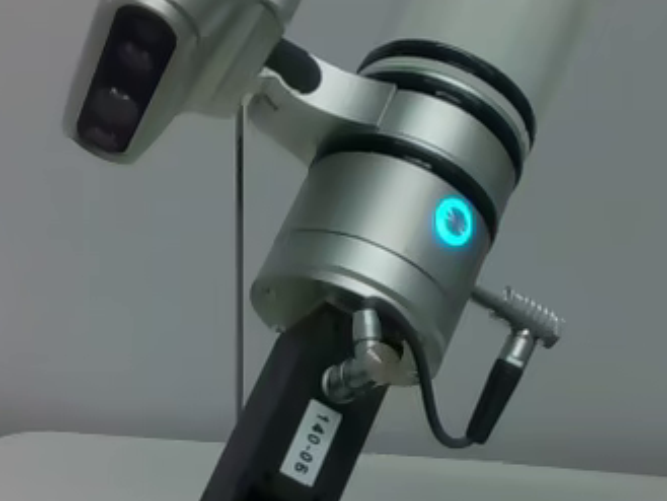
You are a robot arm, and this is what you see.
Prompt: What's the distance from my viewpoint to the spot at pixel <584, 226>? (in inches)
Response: 30.3 inches.

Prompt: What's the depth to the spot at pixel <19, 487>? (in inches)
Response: 28.1 inches.

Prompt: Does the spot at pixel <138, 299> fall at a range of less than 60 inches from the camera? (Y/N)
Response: Y.

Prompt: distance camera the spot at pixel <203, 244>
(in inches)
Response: 31.7 inches.

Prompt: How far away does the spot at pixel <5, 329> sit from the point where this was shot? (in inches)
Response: 32.8 inches.

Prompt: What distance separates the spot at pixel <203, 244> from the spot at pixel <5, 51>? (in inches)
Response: 7.0 inches.

